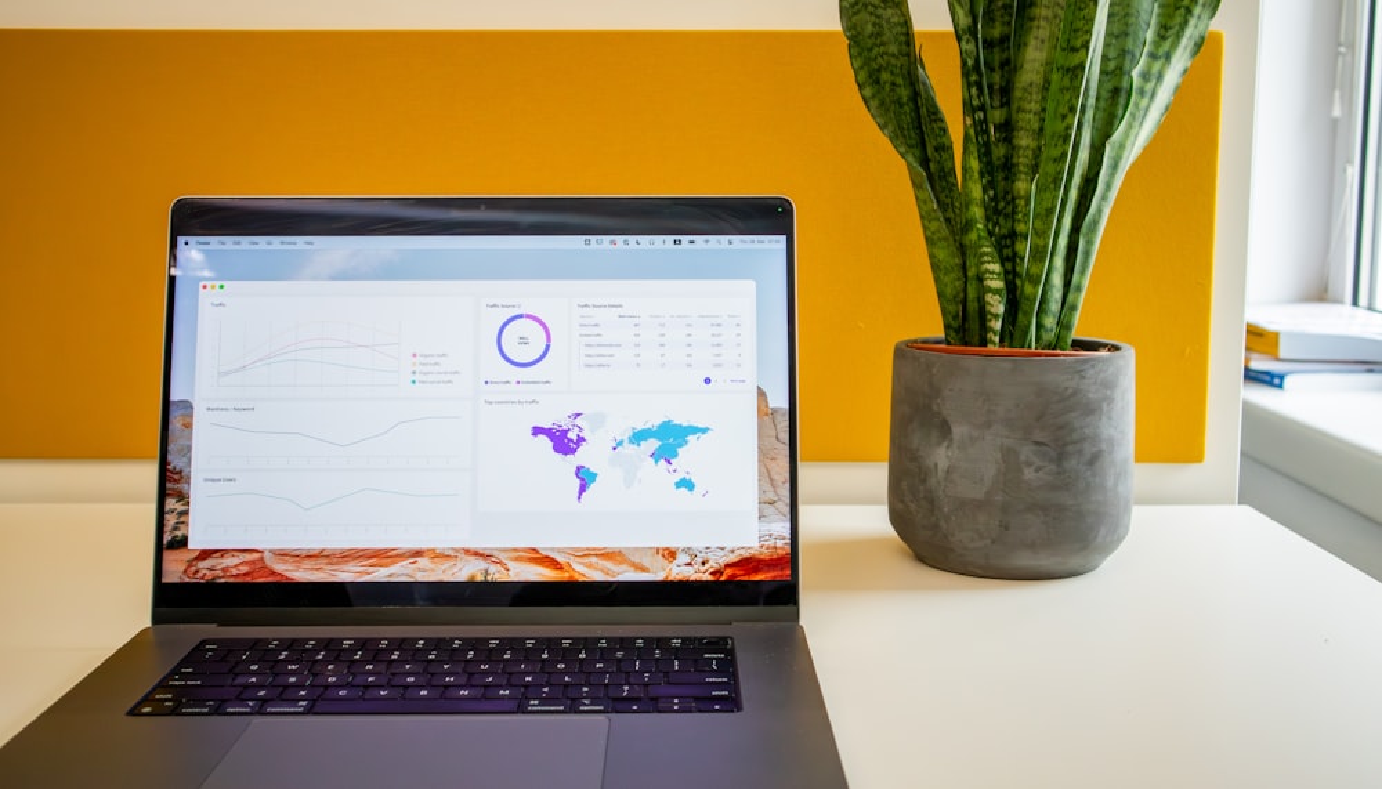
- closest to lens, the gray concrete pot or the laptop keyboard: The laptop keyboard
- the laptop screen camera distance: 75.3 cm
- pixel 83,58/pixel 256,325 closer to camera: Pixel 256,325
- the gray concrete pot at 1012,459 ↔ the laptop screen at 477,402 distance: 30.0 cm
